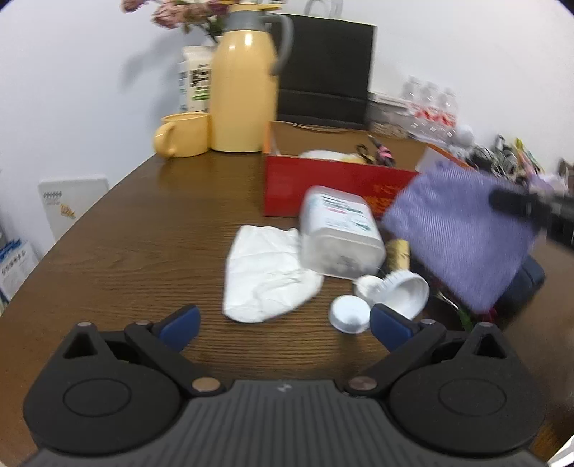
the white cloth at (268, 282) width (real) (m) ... 0.076
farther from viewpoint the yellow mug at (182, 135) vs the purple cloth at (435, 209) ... yellow mug
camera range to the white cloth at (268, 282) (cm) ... 19.6
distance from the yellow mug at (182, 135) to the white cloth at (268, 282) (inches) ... 15.1
